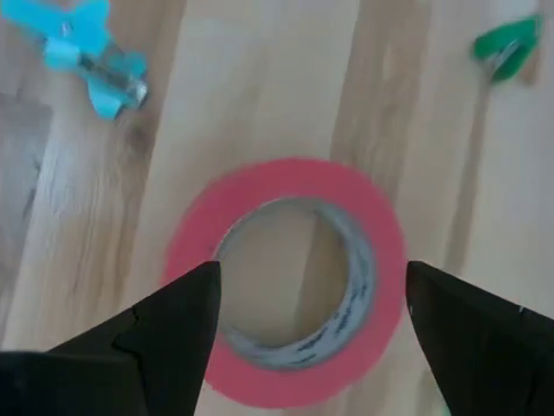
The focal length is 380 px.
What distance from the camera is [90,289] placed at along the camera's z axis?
6.64 inches

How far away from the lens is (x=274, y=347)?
0.629 feet

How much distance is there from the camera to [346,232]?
0.196 metres

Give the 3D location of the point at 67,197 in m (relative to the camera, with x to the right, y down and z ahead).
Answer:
(-0.092, -0.005, 0.164)

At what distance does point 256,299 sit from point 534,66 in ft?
0.761

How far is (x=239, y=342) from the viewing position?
7.27 inches

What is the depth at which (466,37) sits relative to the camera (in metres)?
0.223

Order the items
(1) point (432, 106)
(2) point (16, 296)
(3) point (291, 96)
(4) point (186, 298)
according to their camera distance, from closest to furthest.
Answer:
(4) point (186, 298), (2) point (16, 296), (3) point (291, 96), (1) point (432, 106)

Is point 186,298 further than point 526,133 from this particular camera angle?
No

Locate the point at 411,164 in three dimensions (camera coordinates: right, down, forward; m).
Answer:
(0.078, -0.025, 0.216)

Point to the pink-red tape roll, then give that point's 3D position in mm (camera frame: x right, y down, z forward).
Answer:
[285, 283], at (5, 40, 196)

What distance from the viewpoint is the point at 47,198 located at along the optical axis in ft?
0.531

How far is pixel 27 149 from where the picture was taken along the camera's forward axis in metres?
0.159

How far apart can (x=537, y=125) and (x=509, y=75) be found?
0.046 meters

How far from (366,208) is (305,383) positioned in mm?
88

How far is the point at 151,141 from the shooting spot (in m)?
0.173

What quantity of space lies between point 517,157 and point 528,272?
0.253 ft

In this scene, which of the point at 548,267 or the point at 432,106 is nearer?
the point at 432,106
